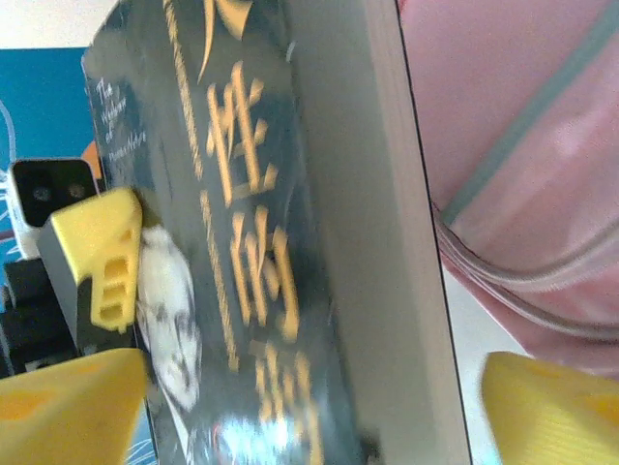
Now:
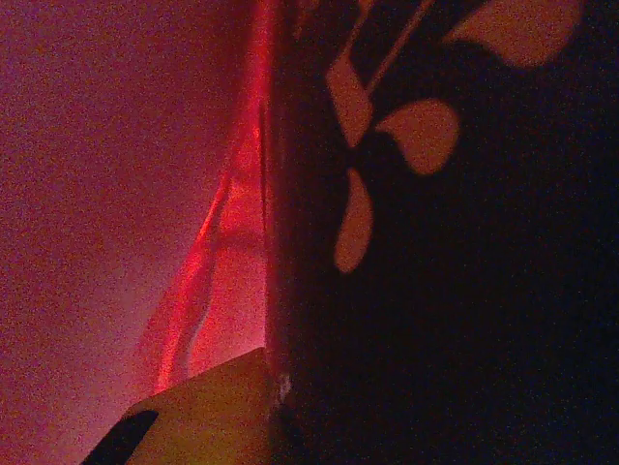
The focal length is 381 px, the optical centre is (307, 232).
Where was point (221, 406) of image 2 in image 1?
on the gripper
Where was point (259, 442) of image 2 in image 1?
on the gripper
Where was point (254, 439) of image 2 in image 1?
on the gripper
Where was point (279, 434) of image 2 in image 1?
on the gripper
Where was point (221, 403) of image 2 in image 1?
on the gripper
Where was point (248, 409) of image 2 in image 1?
on the gripper
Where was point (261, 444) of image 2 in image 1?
on the gripper
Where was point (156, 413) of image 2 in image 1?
on the gripper
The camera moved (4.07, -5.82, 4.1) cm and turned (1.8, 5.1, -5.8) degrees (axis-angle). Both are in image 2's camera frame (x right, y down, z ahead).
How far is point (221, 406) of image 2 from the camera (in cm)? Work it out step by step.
Same point in image 1: it moves with the camera, so can't triangulate
Depth ≈ 6.5 cm
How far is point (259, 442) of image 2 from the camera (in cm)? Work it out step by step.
Same point in image 1: it moves with the camera, so can't triangulate
Depth ≈ 5.7 cm
